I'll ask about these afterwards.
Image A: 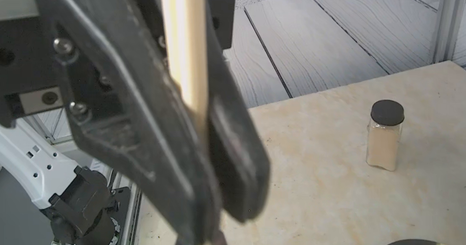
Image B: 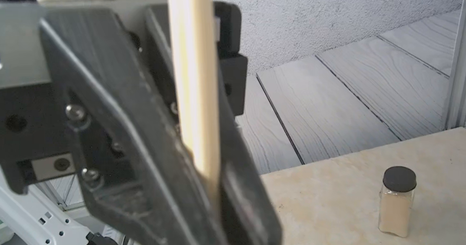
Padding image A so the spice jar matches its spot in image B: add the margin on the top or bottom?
Top.
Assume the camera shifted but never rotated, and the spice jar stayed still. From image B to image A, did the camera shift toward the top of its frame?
No.
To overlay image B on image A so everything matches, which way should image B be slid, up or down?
Up.
